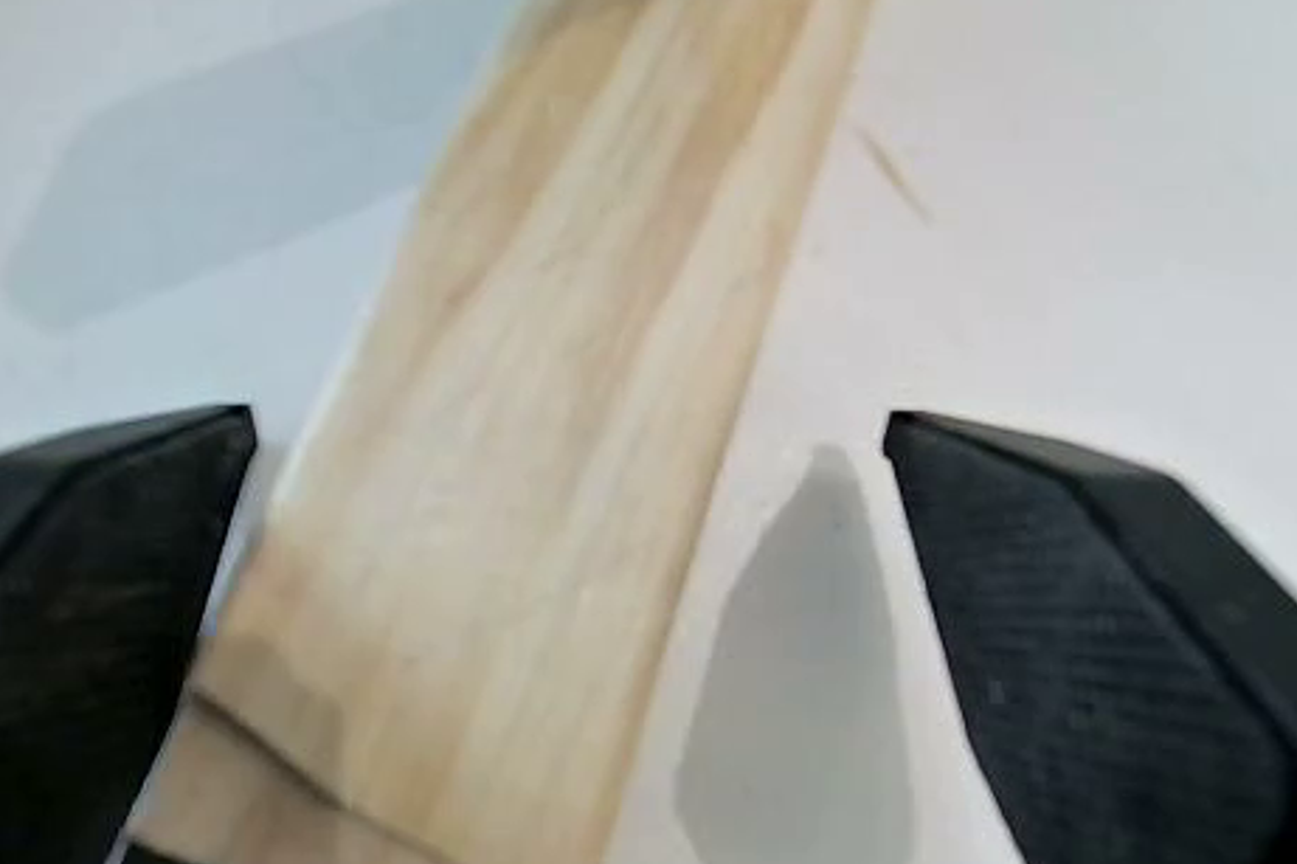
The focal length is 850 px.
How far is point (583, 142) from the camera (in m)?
0.101
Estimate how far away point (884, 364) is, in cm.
11.4
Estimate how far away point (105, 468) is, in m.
0.076
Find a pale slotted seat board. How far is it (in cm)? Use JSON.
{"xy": [448, 620], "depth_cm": 8.4}
